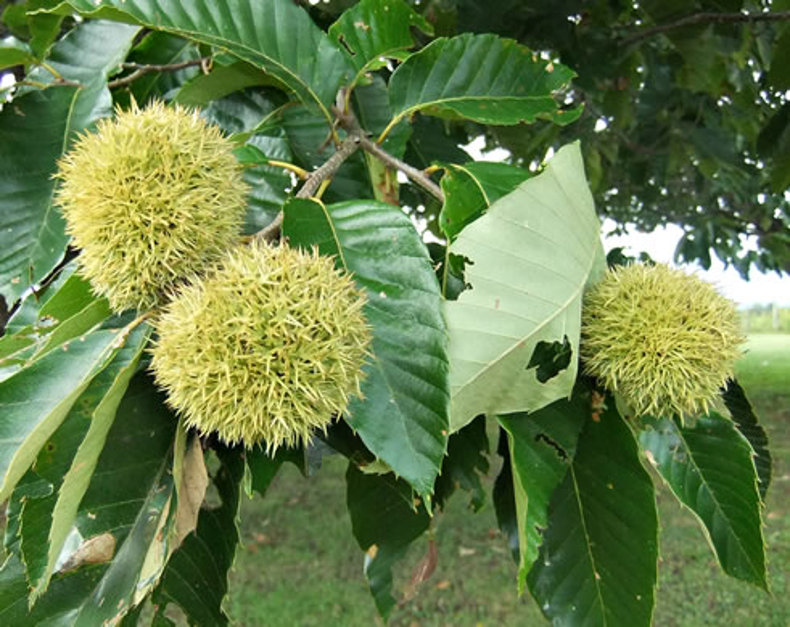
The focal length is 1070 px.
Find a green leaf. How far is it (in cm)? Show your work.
Position in the image: (396, 331)
Edge pixels: (354, 203), (432, 489)
Size in the image = sqrt((432 - 354)^2 + (489 - 203)^2) = 296 px
Physical size ≈ 9.7 cm
Distance = focal length * physical size / size in the image = 1070 * 9.7 / 296 = 35.1 cm
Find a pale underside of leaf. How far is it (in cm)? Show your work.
Position in the image: (522, 293)
Edge pixels: (464, 425), (570, 145)
Size in the image = sqrt((570 - 464)^2 + (425 - 145)^2) = 299 px
Physical size ≈ 9.9 cm
Distance = focal length * physical size / size in the image = 1070 * 9.9 / 299 = 35.4 cm
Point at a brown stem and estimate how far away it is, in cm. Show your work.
Position in the image: (314, 182)
Edge pixels: (261, 238), (357, 135)
Size in the image = sqrt((357 - 261)^2 + (238 - 135)^2) = 141 px
Physical size ≈ 5.2 cm
Distance = focal length * physical size / size in the image = 1070 * 5.2 / 141 = 39.5 cm
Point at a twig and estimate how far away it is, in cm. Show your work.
Position in the image: (383, 153)
Edge pixels: (333, 110), (443, 200)
Size in the image = sqrt((443 - 333)^2 + (200 - 110)^2) = 142 px
Physical size ≈ 5.6 cm
Distance = focal length * physical size / size in the image = 1070 * 5.6 / 142 = 42.2 cm
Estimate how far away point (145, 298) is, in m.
0.362
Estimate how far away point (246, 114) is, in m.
0.471
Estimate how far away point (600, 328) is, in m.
0.372
